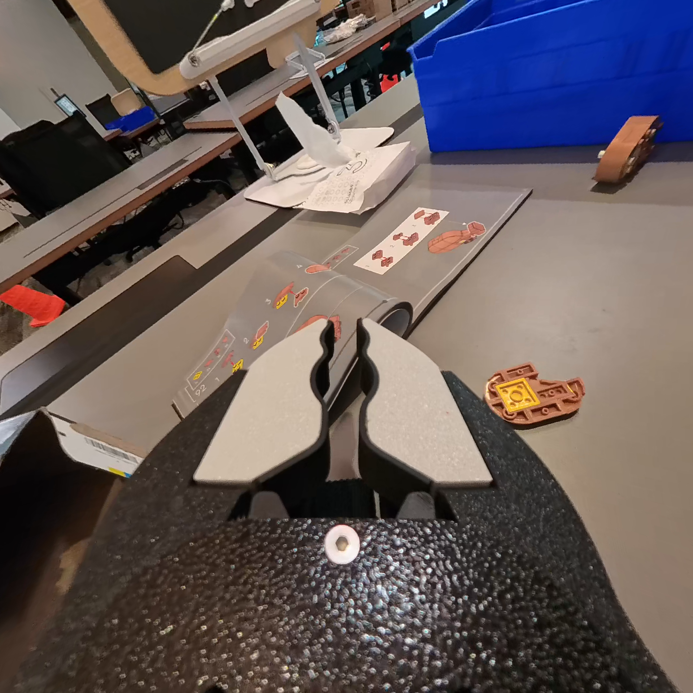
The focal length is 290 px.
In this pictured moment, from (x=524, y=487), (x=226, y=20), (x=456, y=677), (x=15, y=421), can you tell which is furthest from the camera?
(x=226, y=20)

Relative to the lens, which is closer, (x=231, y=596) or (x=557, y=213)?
(x=231, y=596)

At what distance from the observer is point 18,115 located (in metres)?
4.748

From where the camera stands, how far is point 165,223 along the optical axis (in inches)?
59.30

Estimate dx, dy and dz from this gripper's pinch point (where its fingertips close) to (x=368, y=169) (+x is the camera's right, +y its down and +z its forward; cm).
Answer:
(2.6, -19.1, 18.7)

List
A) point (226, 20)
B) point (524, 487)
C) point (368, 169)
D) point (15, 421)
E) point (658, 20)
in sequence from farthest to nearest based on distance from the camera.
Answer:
point (226, 20) → point (368, 169) → point (658, 20) → point (15, 421) → point (524, 487)

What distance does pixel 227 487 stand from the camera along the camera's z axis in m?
0.062

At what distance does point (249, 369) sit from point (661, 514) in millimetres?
172

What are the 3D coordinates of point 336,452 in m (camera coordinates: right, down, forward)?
(-0.006, 0.064, 0.175)

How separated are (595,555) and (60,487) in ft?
1.030

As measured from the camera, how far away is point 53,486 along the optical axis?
0.220 m

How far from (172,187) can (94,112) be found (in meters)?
3.642

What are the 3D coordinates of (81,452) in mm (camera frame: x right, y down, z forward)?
(-141, 56, 154)

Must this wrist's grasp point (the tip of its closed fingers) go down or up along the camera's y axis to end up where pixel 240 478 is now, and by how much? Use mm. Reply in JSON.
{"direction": "down", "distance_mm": 39}

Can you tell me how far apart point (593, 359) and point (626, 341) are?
21mm

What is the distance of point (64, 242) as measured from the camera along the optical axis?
1.167 metres

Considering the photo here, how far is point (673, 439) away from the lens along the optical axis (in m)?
0.131

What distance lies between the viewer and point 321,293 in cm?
20.5

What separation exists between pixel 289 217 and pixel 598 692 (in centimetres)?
42.0

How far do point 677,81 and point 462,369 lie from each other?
0.903ft

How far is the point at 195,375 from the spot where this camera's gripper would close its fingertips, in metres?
0.167

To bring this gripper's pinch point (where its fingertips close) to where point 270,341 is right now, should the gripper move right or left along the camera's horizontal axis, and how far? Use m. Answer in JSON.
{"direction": "left", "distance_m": 0.056}

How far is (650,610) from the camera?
10.4 cm

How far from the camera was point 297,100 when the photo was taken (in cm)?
157.3

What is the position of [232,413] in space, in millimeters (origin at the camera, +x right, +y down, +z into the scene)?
(-31, 18, 79)

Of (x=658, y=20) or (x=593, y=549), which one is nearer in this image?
(x=593, y=549)
